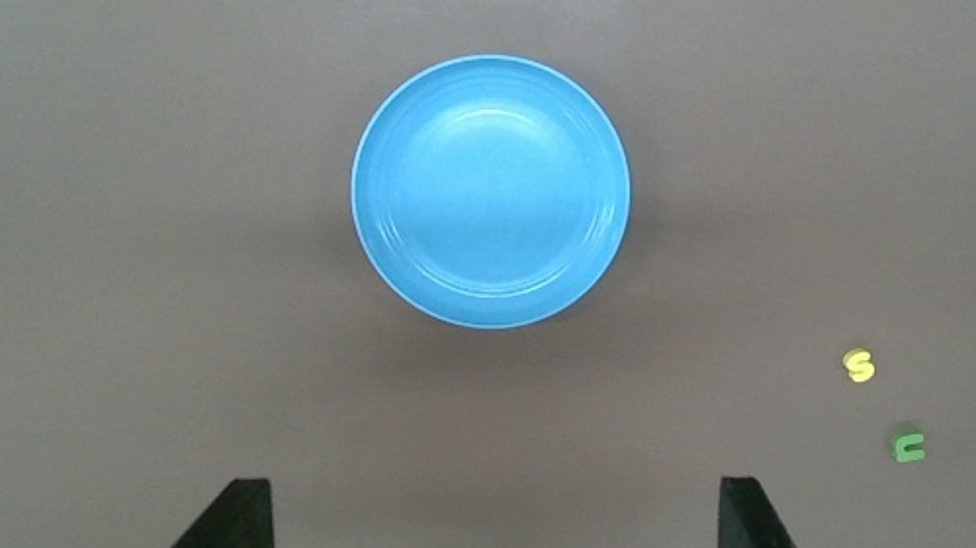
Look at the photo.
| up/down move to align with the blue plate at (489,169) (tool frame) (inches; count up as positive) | 2 |
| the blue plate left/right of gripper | left |
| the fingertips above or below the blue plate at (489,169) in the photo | below |
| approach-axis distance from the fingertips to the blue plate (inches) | 16 |
